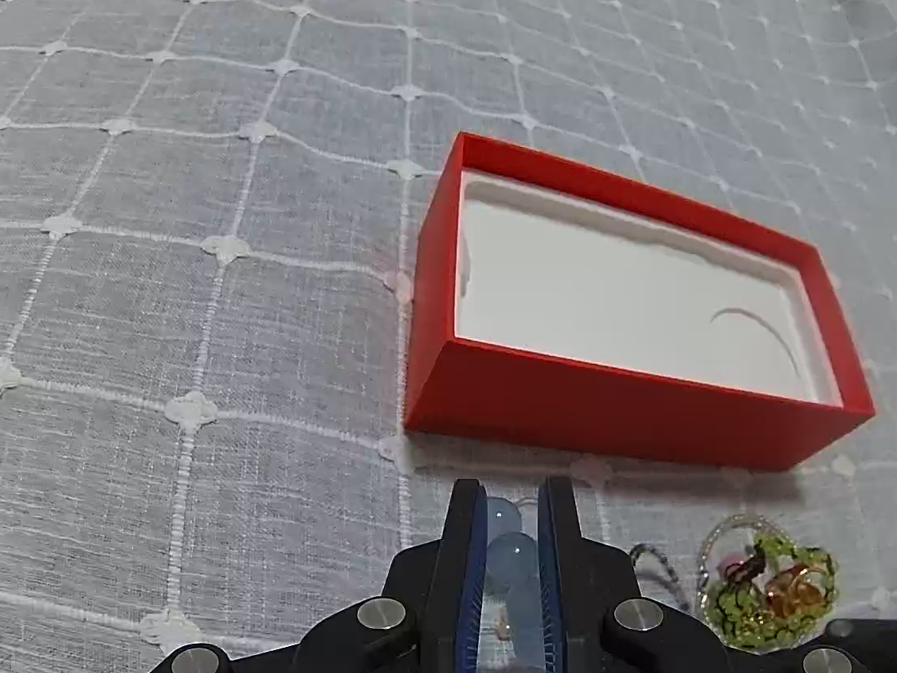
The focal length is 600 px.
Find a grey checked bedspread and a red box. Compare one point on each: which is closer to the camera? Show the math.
Grey checked bedspread: pixel (185, 42), depth ~ 27.9 cm
Red box: pixel (658, 256), depth ~ 24.7 cm
Depths: 24.7 < 27.9
Closer to the camera: red box
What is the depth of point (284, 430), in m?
0.182
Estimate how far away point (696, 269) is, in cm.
25.2
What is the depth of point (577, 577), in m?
0.087
